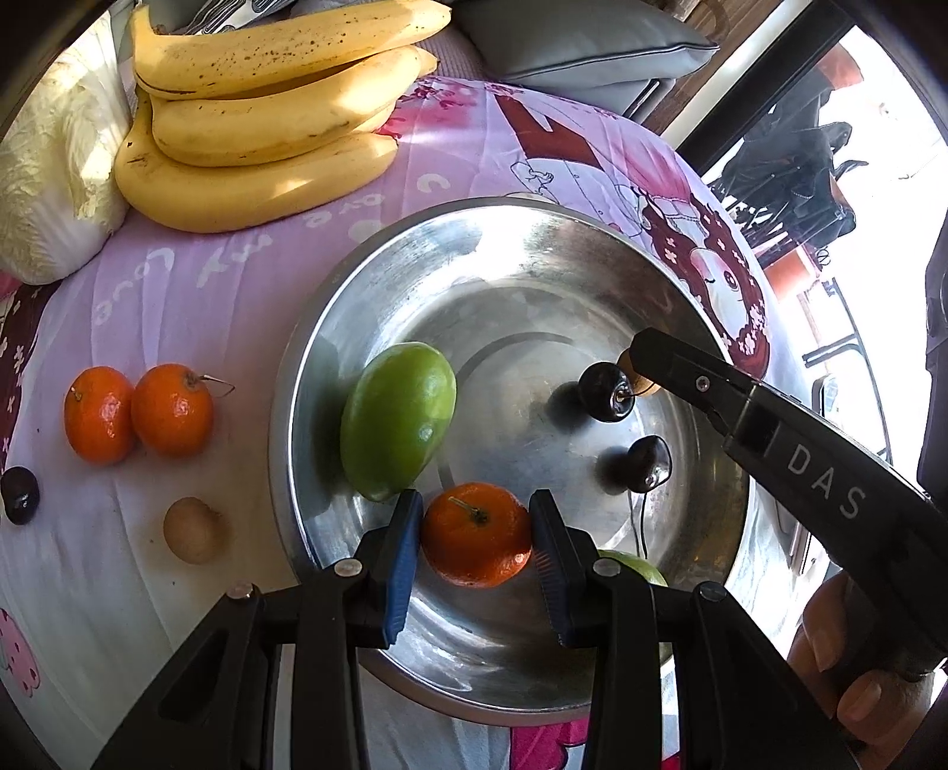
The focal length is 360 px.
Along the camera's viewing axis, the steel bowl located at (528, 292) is 0.179 m out.
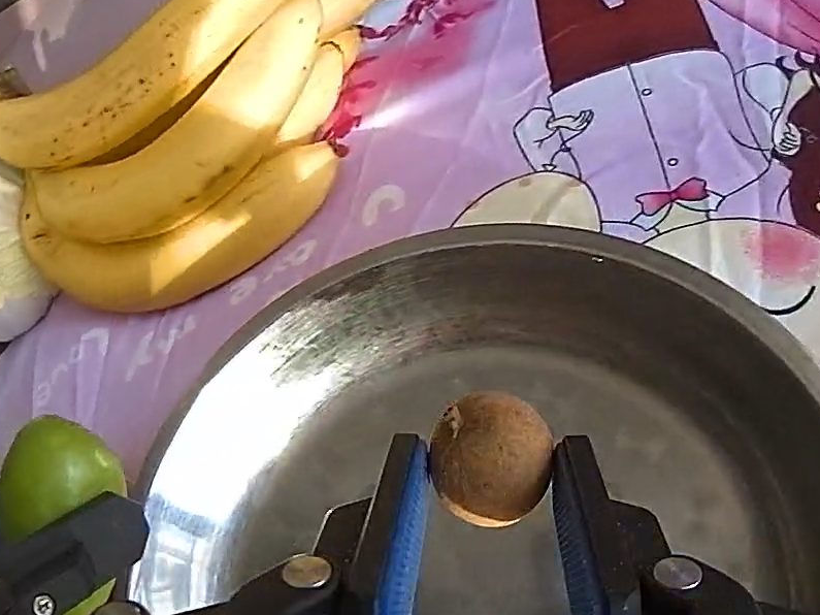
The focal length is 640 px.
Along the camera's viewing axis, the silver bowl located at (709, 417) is 0.176 m out.
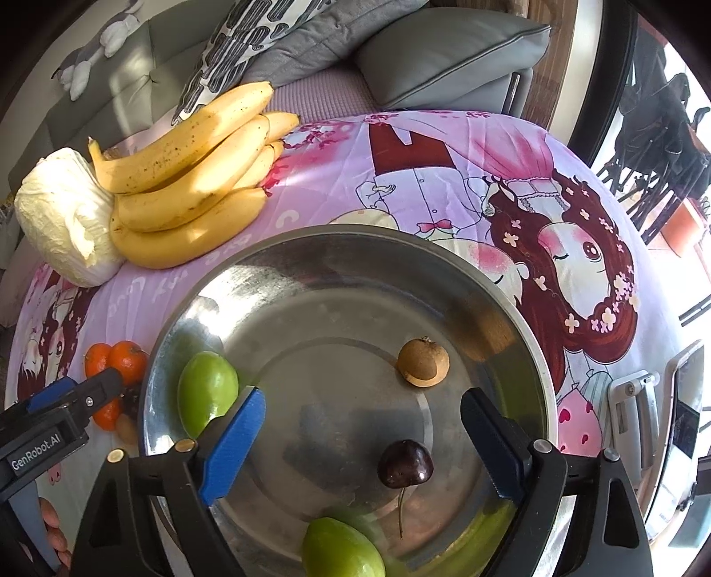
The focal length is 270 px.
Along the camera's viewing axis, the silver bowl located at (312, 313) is 0.172 m out.
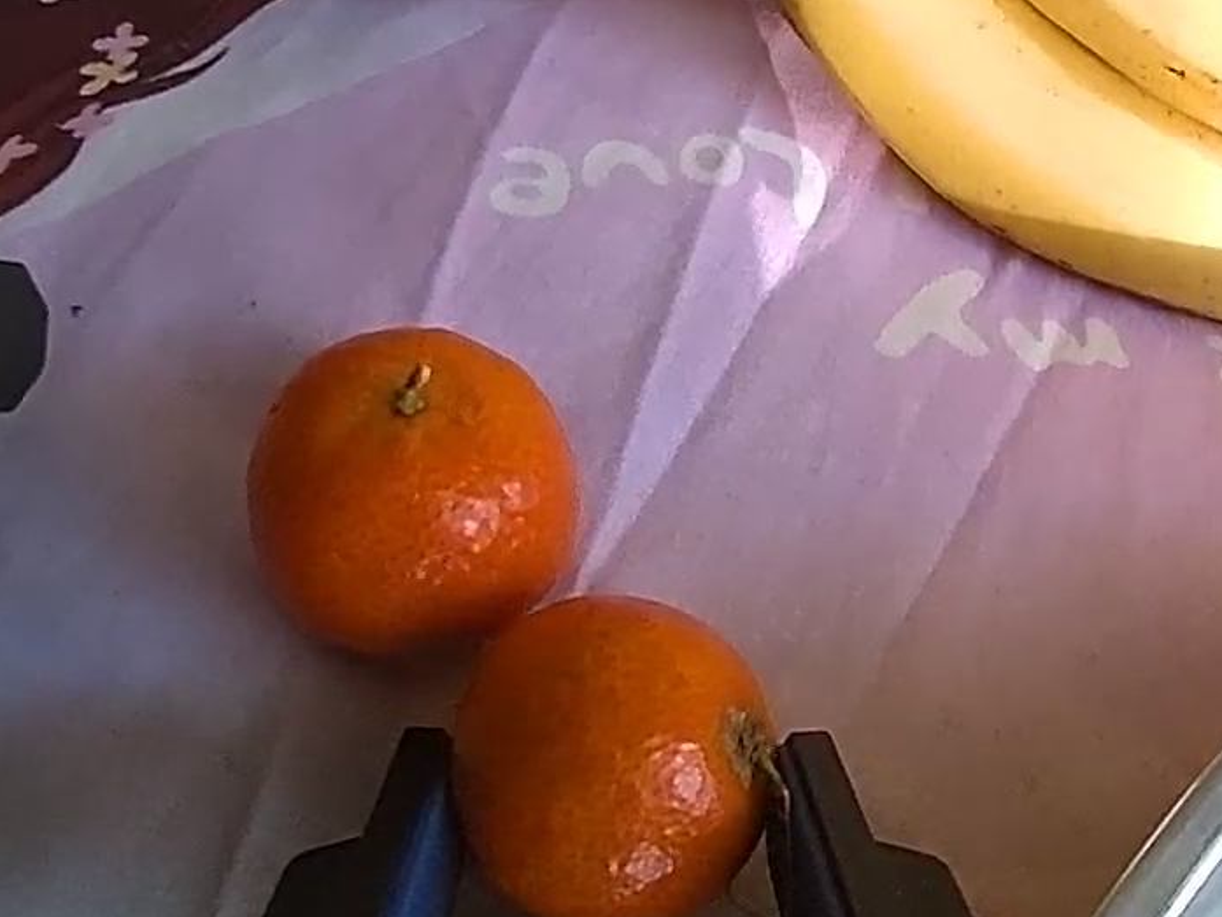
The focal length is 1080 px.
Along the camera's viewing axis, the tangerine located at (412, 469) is 0.116 m out.
